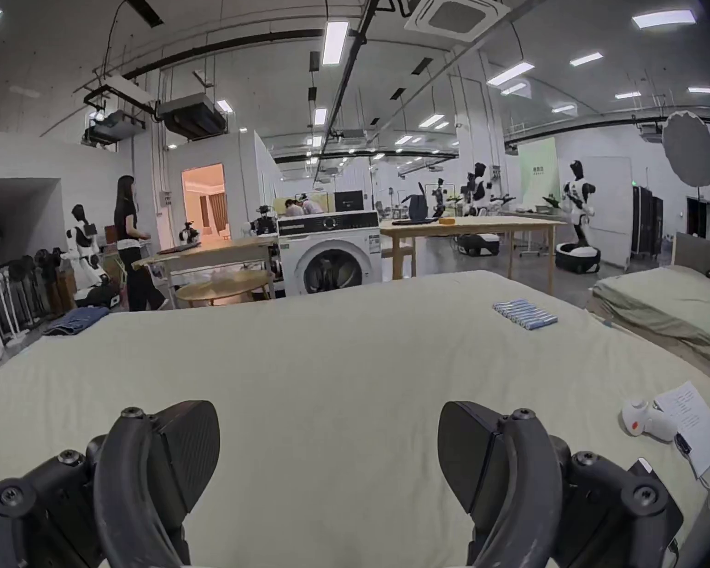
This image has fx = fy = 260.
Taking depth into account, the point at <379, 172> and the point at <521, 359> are 810.3 cm apart.
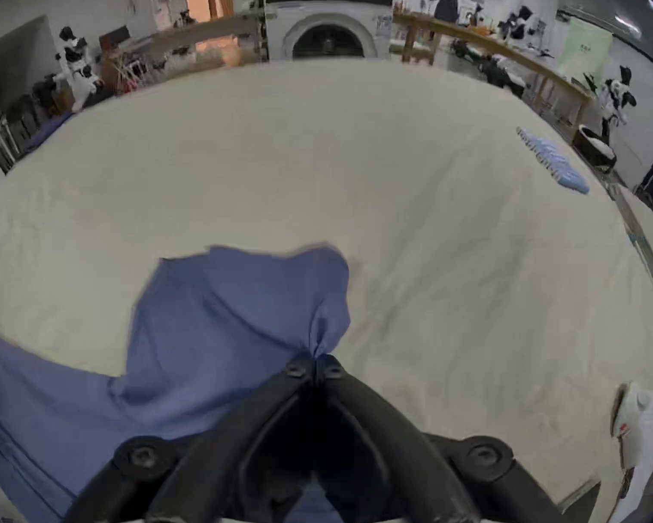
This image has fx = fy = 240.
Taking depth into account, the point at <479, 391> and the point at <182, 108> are 62.5 cm apart.
